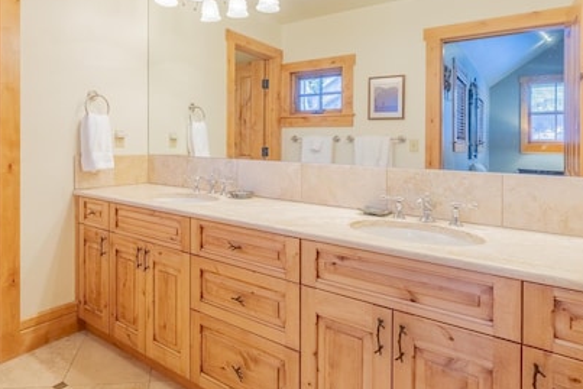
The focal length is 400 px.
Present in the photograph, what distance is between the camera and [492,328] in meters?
1.16

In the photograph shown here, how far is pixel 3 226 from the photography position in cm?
189

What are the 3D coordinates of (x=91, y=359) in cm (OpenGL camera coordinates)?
(-109, -90, -206)

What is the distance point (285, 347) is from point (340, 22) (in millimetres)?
1516

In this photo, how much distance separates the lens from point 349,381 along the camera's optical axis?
1380 millimetres

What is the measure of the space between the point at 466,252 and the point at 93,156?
79.2 inches

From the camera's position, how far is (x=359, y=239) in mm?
1329

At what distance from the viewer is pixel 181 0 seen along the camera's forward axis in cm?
253

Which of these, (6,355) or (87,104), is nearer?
(6,355)

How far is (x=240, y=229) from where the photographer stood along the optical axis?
157 cm

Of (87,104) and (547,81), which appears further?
(87,104)

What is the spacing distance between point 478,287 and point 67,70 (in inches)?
89.8

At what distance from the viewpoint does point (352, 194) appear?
1.96 meters

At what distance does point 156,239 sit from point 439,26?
1.58 meters

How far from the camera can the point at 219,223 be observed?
163 cm

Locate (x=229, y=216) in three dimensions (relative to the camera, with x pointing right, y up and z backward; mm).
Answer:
(-264, -86, -1609)

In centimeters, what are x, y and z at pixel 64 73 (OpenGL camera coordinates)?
(-135, 72, -212)

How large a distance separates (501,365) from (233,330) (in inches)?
35.6

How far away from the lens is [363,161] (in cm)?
195

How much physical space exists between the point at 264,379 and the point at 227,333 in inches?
8.7

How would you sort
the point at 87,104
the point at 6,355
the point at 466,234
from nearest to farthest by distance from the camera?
1. the point at 466,234
2. the point at 6,355
3. the point at 87,104

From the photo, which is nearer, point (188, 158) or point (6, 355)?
point (6, 355)

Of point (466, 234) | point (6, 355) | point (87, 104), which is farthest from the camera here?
point (87, 104)
